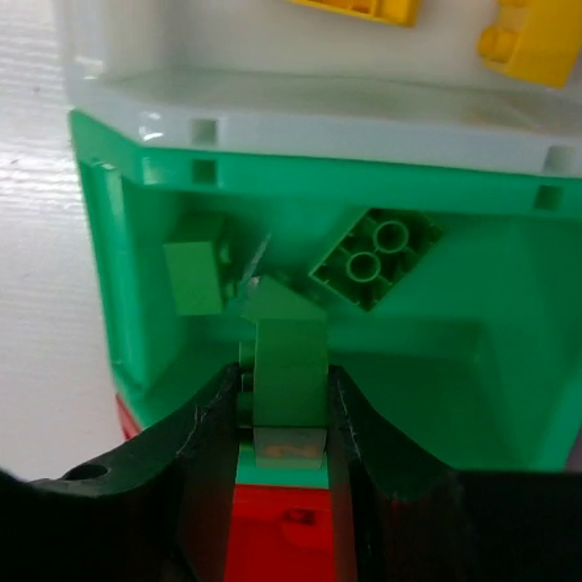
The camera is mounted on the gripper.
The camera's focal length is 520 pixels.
**Question:** Would a small pan to the right move the white bin near (x=398, y=124) closer to the edge of the picture?
**Answer:** No

**Question:** If you stood in front of the camera, facing it, which way, left or right, would you turn your head to look straight at the white bin near (x=398, y=124)?
**Answer:** Left

